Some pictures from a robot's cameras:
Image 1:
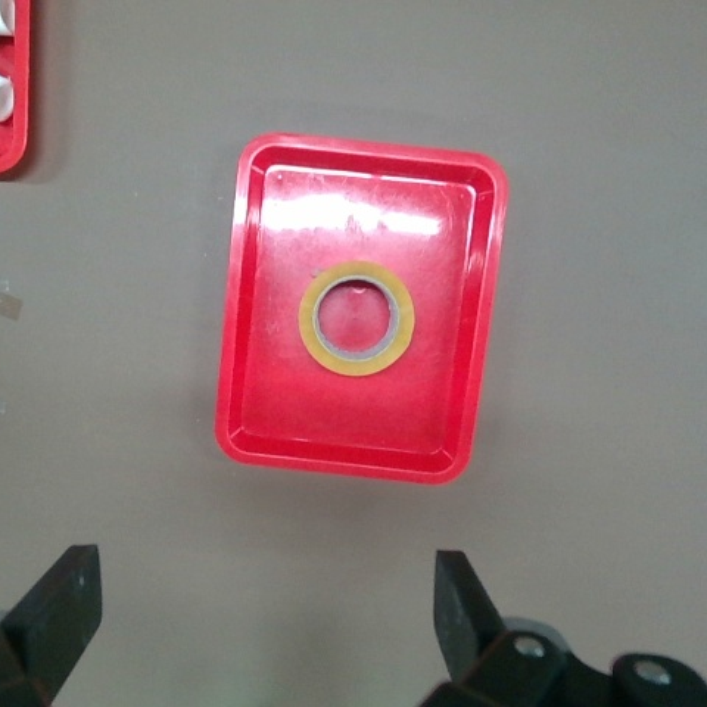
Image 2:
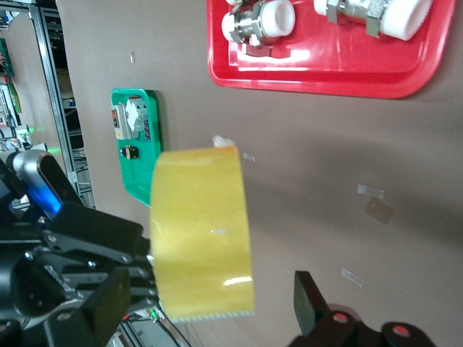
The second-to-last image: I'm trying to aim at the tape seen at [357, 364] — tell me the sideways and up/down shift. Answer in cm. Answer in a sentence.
6.1 centimeters right and 0.5 centimeters up should do it.
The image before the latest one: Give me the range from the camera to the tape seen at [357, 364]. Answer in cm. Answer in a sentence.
I'd estimate 56.3 centimeters.
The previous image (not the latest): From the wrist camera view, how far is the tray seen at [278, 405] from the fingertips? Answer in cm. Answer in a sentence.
The gap is 44.9 centimeters.
